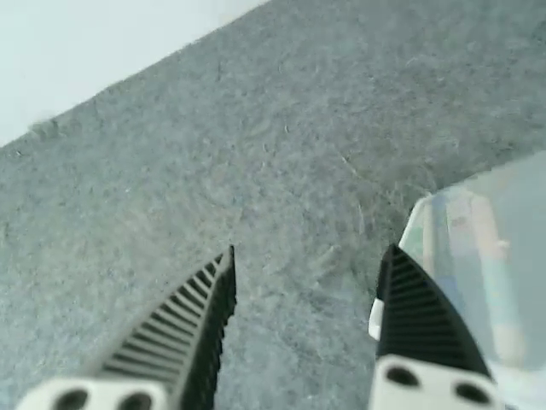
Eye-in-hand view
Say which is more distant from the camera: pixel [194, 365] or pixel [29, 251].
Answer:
I'd go with pixel [29, 251].
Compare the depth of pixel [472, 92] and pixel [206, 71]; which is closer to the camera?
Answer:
Pixel [472, 92] sits closer.
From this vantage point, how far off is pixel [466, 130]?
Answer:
It's roughly 34.3 cm from the lens.
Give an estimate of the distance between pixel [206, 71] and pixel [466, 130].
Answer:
I'd say 28.2 cm.
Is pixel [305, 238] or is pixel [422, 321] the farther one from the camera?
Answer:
pixel [305, 238]
